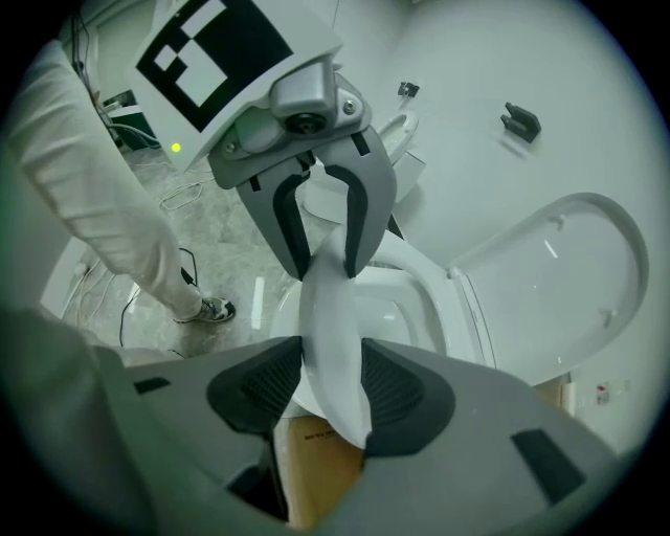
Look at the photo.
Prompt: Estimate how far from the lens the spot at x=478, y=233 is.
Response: 58.7 cm

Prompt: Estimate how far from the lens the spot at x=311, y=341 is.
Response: 10.5 cm

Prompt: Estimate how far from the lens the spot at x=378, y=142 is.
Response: 7.9 cm

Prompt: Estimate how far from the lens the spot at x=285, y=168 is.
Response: 8.7 cm

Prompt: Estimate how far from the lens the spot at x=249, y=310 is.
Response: 63.4 cm

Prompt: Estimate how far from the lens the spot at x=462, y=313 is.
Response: 36.4 cm

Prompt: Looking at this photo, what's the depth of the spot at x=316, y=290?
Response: 12.0 cm

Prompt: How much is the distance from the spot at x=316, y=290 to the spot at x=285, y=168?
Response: 8.8 cm

